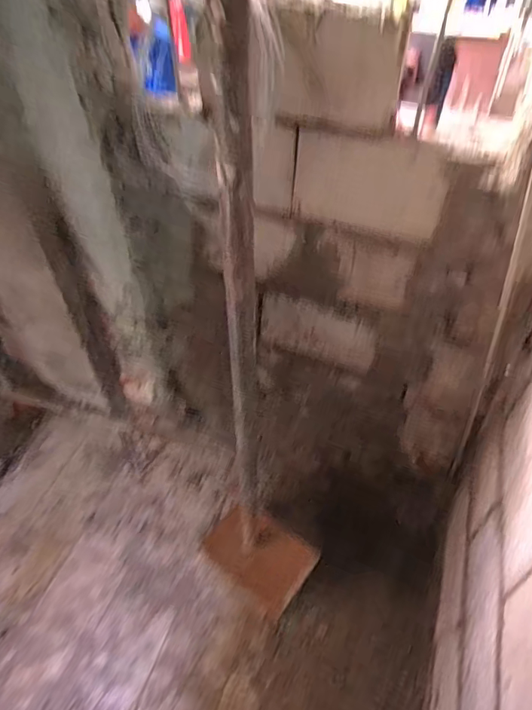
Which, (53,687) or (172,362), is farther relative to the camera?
(172,362)

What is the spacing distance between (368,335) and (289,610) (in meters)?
0.820

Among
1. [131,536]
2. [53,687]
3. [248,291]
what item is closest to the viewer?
[248,291]

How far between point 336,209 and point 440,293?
0.311 metres

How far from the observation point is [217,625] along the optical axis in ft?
4.269

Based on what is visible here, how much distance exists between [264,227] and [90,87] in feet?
1.649

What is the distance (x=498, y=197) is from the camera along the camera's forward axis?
0.861 meters

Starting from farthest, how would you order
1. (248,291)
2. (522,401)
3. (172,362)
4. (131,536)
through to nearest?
(172,362)
(131,536)
(522,401)
(248,291)

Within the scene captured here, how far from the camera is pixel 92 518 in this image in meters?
1.535

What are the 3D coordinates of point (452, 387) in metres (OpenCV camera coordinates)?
(0.505, 0.089, 1.237)

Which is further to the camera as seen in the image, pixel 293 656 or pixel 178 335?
pixel 178 335

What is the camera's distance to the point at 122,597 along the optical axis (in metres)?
1.368

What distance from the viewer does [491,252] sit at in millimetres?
947

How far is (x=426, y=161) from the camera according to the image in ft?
3.028

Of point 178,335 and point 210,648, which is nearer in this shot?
point 210,648

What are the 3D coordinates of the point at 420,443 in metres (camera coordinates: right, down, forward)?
(0.476, 0.274, 1.410)

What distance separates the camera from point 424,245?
40.11 inches

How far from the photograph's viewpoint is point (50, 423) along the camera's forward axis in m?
1.741

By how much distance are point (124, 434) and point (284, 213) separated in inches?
41.62

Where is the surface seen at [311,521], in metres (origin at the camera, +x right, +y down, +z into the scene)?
(0.158, 0.577, 1.577)

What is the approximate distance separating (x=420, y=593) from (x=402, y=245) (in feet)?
3.185

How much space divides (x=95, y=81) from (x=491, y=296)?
1013mm

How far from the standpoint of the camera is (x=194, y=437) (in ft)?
5.724
